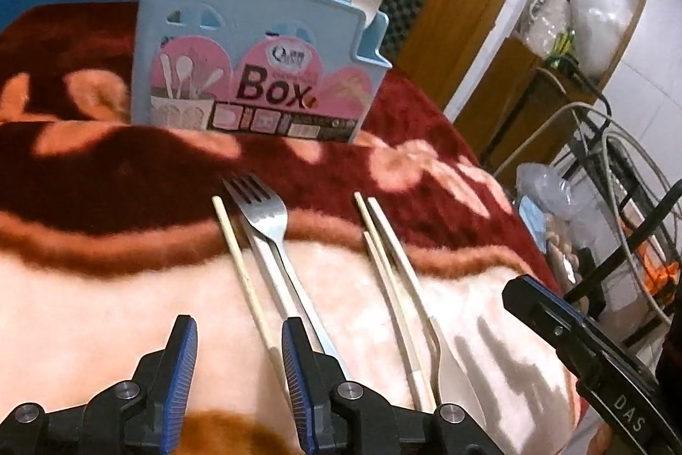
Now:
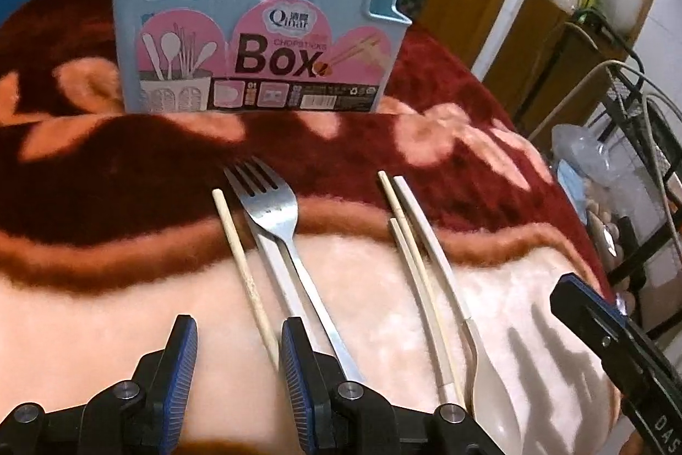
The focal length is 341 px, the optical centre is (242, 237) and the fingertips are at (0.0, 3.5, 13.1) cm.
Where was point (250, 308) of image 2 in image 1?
[246, 298]
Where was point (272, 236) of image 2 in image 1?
[266, 238]
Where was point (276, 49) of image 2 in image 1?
[274, 81]
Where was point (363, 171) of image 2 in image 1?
[341, 192]
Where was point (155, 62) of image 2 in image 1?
[168, 81]
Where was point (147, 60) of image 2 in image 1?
[161, 79]
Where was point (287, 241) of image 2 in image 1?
[278, 244]
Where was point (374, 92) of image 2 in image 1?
[352, 126]
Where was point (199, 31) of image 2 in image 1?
[210, 57]
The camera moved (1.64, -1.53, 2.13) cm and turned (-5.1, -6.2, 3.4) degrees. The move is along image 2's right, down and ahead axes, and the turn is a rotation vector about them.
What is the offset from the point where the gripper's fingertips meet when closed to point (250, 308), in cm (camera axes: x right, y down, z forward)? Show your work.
In image 1: (246, 298)
Lens distortion: small
With the camera's turn undone = (246, 298) rotated by (5.1, 6.2, -3.4) degrees = (286, 266)
Parallax in y = 266 - 308 = -42 px
Pixels from centre = 266 - 237 = 29 px
Depth = (focal length · move down - pixels from centre · move ahead) / parallax = (341 · (-1.53) - 29 · 2.13) / (-42) = (-521.73 - 61.77) / (-42) = -583.5 / (-42) = 13.9 cm
Right of the camera = (x - centre x) · depth / focal length = (250 - 242) · 13.9 / 341 = 0.3 cm
Down from the camera = (y - centre y) · depth / focal length = (308 - 237) · 13.9 / 341 = 2.9 cm
Offset = (right, down, depth) - fingertips = (0.3, 2.9, 13.9) - (0.0, 3.5, 13.1) = (0.3, -0.6, 0.8) cm
Would the fingertips close on that exact spot? maybe
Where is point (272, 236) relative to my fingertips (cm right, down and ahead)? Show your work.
In image 1: (266, 238)
Lens distortion: small
With the camera's turn undone = (266, 238) rotated by (5.1, 6.2, -3.4) degrees = (303, 205)
Parallax in x = 303 - 272 = 31 px
Pixels from centre = 303 - 242 = 61 px
Depth = (focal length · move right - pixels from centre · move ahead) / parallax = (341 · 1.64 - 61 · 2.13) / 31 = (559.24 - 129.93) / 31 = 429.31 / 31 = 13.8 cm
Right of the camera = (x - centre x) · depth / focal length = (272 - 242) · 13.8 / 341 = 1.2 cm
Down from the camera = (y - centre y) · depth / focal length = (236 - 237) · 13.8 / 341 = 0.0 cm
Offset = (right, down, depth) - fingertips = (1.2, 0.0, 13.8) - (0.0, 3.5, 13.1) = (1.2, -3.5, 0.7) cm
Would the fingertips close on that exact spot? no
